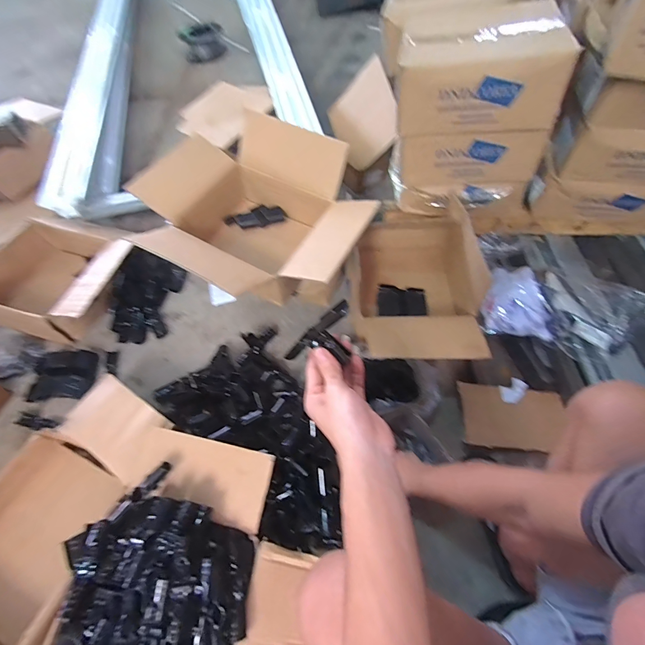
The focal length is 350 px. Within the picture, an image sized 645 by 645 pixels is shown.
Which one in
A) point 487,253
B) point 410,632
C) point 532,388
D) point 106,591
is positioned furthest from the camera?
point 487,253

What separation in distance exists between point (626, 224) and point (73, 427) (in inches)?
58.57

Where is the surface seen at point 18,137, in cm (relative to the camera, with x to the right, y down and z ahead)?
(-108.8, -66.4, 124.2)

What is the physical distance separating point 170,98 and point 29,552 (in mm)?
1894

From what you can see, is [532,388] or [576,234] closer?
[532,388]

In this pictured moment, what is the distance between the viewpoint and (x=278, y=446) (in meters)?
0.735

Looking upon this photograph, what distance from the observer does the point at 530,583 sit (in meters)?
0.605

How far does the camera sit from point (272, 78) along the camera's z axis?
1357mm

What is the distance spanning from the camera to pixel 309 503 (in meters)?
0.675

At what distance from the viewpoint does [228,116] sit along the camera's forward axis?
4.108 feet

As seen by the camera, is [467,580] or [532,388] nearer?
[467,580]

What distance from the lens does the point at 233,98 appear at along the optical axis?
4.216 ft

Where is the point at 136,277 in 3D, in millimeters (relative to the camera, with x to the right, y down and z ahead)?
(-540, -129, 1006)

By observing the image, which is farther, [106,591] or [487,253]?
[487,253]

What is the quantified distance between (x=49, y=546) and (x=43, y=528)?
0.119ft

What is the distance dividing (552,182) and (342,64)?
1.339 m

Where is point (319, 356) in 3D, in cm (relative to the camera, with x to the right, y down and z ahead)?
(-0.3, 4.0, 40.5)

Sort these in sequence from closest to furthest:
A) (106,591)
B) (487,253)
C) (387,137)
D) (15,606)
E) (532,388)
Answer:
(106,591) < (15,606) < (532,388) < (487,253) < (387,137)

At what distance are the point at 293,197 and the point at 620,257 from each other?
95.7 cm

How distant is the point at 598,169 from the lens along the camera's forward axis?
791 mm

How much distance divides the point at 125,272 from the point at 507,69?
1.018 m

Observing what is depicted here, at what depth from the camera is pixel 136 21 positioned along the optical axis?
2094 millimetres

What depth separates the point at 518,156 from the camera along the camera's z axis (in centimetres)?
78.8
